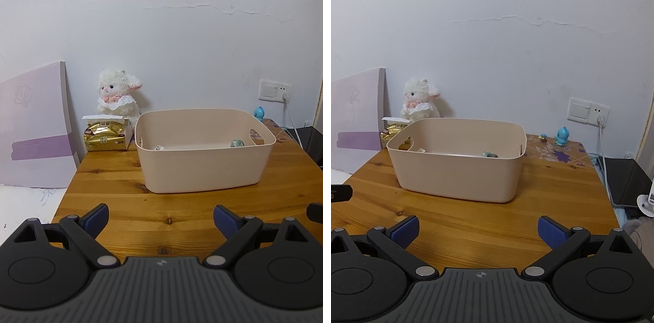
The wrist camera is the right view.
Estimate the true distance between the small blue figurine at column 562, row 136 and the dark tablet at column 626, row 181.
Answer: ~304 millimeters
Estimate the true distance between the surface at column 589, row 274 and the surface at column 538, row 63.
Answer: ~684 millimeters
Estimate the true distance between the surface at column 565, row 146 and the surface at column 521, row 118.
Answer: ~200 millimeters
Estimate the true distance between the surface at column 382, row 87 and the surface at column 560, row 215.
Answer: ~832 millimeters
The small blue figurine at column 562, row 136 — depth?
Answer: ~645 millimeters
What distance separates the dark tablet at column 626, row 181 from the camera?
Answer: ~548 millimeters
